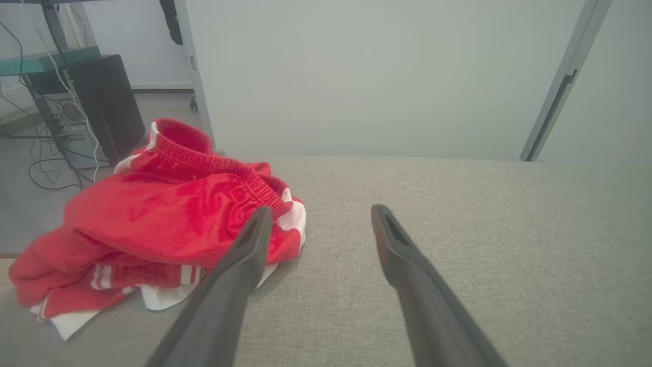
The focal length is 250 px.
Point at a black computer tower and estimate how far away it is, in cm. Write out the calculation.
Position in the image: (96, 79)
Endpoints: (71, 64), (105, 165)
Span in pixels = √((105 − 71)² + (165 − 64)²) = 107 px
Real span ≈ 43.8 cm
Depth = focal length × real span ÷ span in pixels = 250 × 43.8 ÷ 107 = 102.3 cm
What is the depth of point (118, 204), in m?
0.216
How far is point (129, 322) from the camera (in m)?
0.196
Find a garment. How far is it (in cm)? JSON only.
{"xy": [155, 220], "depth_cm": 18.6}
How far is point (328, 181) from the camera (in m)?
0.374
